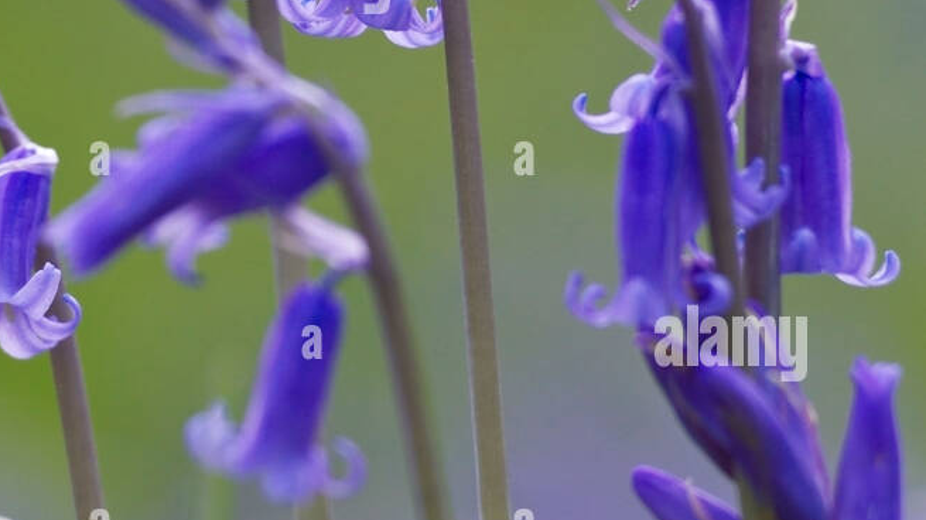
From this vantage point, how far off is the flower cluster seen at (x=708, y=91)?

It's 259mm away.

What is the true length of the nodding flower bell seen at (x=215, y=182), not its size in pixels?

25mm end to end.

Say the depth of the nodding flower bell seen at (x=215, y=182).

238mm.

